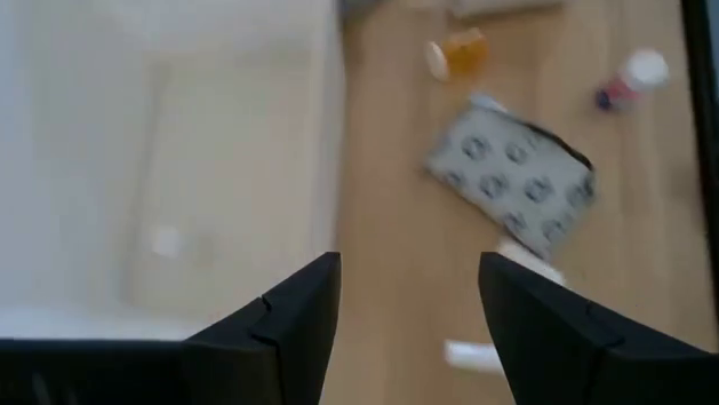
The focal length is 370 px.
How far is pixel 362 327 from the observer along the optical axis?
421mm

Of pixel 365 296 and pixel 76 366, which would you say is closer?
pixel 76 366

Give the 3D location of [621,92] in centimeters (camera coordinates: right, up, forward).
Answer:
(30.6, 12.9, 42.4)

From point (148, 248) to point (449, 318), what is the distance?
0.39 m

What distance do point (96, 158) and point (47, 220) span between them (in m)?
0.09

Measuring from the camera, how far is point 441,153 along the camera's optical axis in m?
0.43

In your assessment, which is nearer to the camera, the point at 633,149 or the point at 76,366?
the point at 76,366

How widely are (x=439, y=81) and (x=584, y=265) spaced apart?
290mm

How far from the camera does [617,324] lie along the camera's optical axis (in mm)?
62

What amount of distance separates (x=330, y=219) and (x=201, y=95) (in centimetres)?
26.2

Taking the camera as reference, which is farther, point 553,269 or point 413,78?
point 413,78

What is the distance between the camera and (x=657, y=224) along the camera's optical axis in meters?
0.43

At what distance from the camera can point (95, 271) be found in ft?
1.44

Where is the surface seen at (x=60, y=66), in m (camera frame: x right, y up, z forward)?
(-0.311, 0.141, 0.385)

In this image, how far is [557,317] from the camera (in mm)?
66

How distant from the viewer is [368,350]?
1.356ft

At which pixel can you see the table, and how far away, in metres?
(409, 264), 0.436 metres

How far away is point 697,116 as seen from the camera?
18.08 inches
